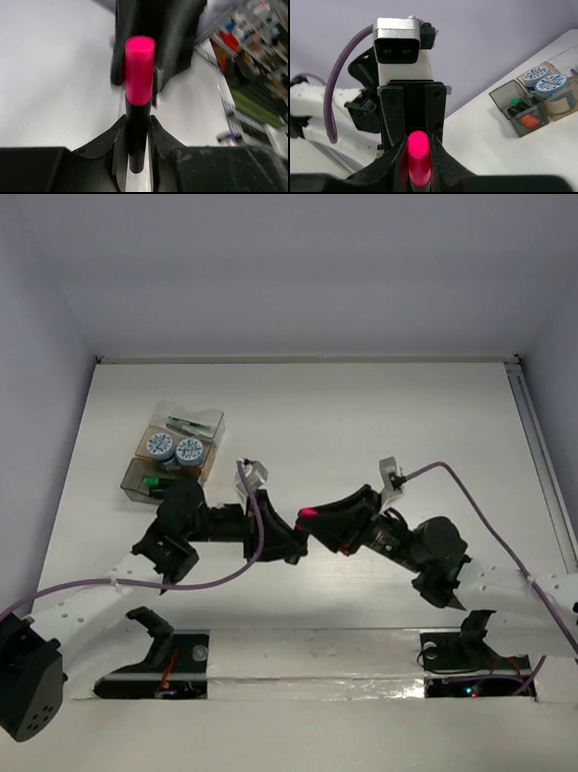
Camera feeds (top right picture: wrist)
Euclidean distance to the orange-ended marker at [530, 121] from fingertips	35.9 cm
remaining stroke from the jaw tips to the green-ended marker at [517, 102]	27.3 cm
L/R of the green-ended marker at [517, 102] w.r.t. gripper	Right
